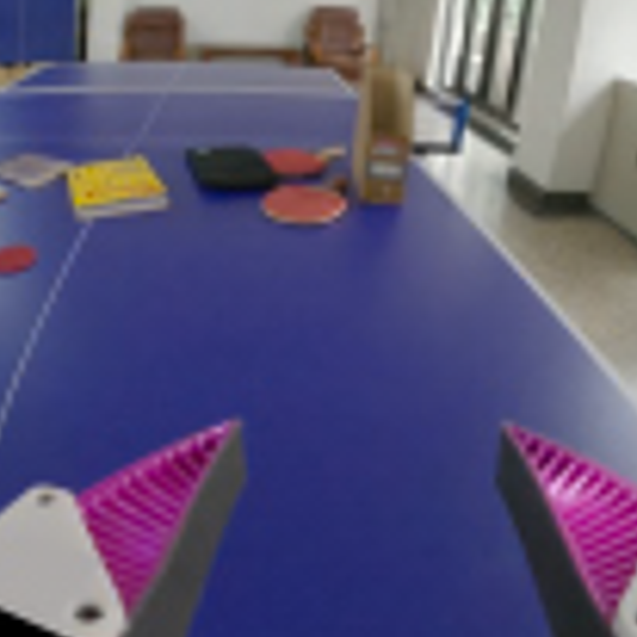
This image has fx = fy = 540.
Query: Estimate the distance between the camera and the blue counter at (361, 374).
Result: 642 millimetres
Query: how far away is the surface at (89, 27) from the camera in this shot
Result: 5420 millimetres
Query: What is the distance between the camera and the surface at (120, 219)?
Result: 943 millimetres
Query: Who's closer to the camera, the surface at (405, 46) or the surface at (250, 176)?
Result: the surface at (250, 176)
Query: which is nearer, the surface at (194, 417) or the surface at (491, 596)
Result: the surface at (491, 596)
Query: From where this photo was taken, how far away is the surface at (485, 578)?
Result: 412 millimetres
